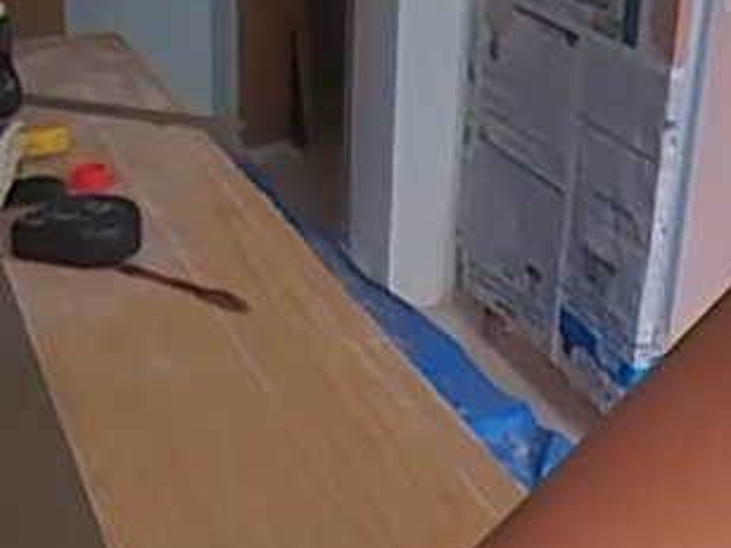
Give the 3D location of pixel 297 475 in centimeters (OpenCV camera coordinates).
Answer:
(-4.0, 11.8, 78.6)

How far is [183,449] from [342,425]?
0.099 m

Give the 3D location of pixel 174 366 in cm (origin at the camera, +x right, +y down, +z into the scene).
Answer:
(-13.1, 6.3, 90.9)

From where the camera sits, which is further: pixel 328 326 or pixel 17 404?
pixel 328 326

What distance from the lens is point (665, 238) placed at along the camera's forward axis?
1783mm

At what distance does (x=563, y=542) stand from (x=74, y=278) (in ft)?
2.317

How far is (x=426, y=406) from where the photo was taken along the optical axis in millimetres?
857

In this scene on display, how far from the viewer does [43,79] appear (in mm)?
1569

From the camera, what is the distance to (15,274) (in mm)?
1050

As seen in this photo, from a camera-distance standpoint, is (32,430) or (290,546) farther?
(32,430)

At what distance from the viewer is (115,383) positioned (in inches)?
34.89

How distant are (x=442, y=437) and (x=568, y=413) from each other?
126.5cm

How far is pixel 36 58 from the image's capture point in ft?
5.217

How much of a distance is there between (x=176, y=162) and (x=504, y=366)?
1.048 m

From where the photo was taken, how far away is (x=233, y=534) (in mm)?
738

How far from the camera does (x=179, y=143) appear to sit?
4.303ft

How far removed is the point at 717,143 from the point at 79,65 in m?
0.848

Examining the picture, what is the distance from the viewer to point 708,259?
1.863 meters

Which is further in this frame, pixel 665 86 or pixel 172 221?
pixel 665 86

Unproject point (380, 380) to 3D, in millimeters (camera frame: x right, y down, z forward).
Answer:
(10, 71, 890)

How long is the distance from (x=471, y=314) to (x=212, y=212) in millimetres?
1196

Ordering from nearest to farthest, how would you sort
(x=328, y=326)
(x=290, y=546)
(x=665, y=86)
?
(x=290, y=546), (x=328, y=326), (x=665, y=86)

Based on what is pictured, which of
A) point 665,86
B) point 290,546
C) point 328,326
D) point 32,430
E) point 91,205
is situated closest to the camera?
point 290,546
